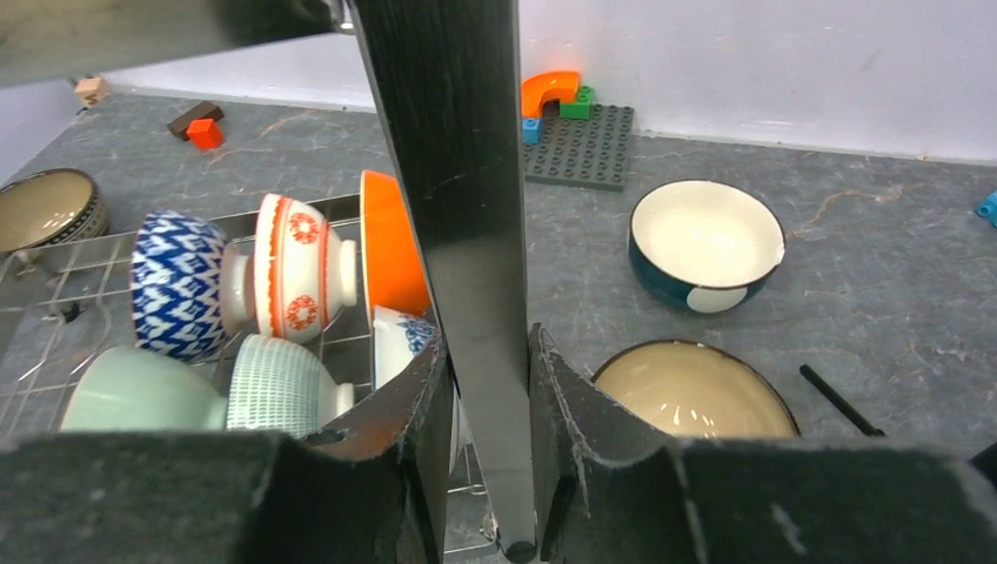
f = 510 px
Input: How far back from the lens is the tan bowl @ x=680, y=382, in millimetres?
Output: 334 millimetres
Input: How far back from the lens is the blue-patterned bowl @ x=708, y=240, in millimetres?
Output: 412 millimetres
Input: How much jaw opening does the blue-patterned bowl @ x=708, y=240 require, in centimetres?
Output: 11.5 centimetres
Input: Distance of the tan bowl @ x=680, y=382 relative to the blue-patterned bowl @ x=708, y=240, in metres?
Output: 0.137 metres
